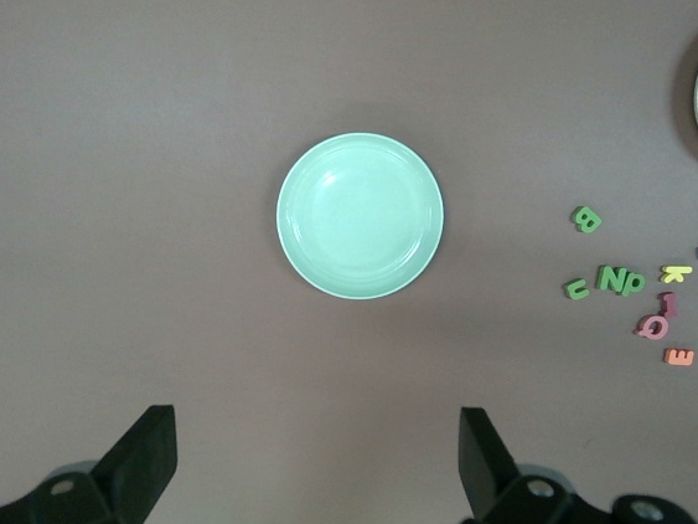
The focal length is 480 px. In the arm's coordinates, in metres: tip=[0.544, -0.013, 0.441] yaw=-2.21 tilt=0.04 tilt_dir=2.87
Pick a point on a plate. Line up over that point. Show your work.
Plate: at (361, 200)
Going straight down, the gripper lands at: (334, 257)
Gap right in the picture ≈ 0.035 m
Gap up in the picture ≈ 0.070 m
Picture right, in the arm's axes = (cos(yaw), sin(yaw)) = (cos(-2.21), sin(-2.21)) = (-0.597, -0.803)
Picture up, in the arm's axes = (-sin(yaw), cos(yaw)) = (0.803, -0.597)
Move = gap right × picture right + gap up × picture up = 0.035 × (-0.597, -0.803) + 0.070 × (0.803, -0.597) = (0.035, -0.070) m
New position = tip + move = (0.544, -0.013) + (0.035, -0.070) = (0.579, -0.083) m
Length of the move = √(0.035² + (-0.070)²) = 0.078 m
Lined up before moving (within 0.02 m)? 0.078 ≥ 0.02, so no
